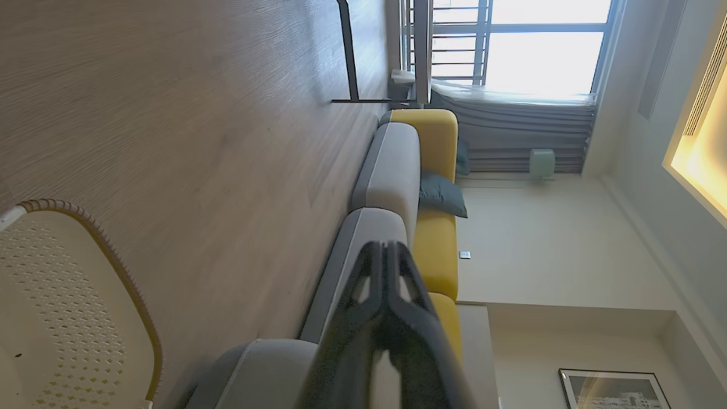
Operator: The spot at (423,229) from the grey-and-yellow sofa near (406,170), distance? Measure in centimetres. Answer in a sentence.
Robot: From the spot at (423,229) to the grey-and-yellow sofa near (406,170) it is 53 cm.
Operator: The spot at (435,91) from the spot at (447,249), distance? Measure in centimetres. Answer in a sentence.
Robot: From the spot at (435,91) to the spot at (447,249) it is 171 cm.
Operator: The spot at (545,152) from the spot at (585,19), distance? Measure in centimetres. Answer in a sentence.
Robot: From the spot at (545,152) to the spot at (585,19) it is 117 cm.
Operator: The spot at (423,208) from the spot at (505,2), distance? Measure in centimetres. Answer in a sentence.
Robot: From the spot at (423,208) to the spot at (505,2) it is 195 cm.
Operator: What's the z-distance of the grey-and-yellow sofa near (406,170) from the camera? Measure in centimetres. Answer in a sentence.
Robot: Seen from the camera, the grey-and-yellow sofa near (406,170) lies at a depth of 232 cm.
